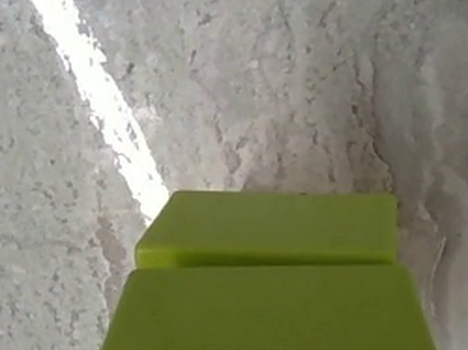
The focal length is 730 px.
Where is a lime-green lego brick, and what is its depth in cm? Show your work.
Location: (203, 229)
Edges: (148, 229), (395, 229)
Apparent size = 395 - 148 = 247 px
Actual size ~ 3.1 cm
Distance from the camera = focal length * actual size / apparent size = 730 * 3.1 / 247 = 9.2 cm
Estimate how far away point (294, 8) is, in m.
0.132
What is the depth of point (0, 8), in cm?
14.1
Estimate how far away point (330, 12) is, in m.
0.131
